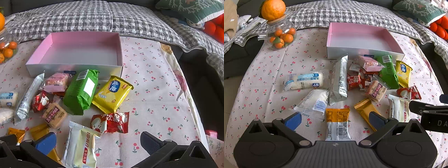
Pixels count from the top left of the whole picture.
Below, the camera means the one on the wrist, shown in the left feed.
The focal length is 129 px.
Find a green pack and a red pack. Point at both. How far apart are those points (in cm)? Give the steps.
Green pack: at (82, 91), depth ≈ 23.1 cm
Red pack: at (110, 123), depth ≈ 22.2 cm
Difference in the image plane ≈ 7.6 cm
Depth difference = 23.1 - 22.2 = 0.9 cm
Total distance = sqrt(difference in the image plane^2 + depth difference^2) = sqrt(7.6^2 + 0.9^2) = 7.7 cm
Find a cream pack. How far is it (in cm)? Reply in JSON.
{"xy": [81, 148], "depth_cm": 20.1}
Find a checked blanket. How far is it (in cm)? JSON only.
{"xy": [81, 22], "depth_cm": 42.6}
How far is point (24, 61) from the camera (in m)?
0.382
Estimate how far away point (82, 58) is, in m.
0.370
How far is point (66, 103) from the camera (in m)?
0.233
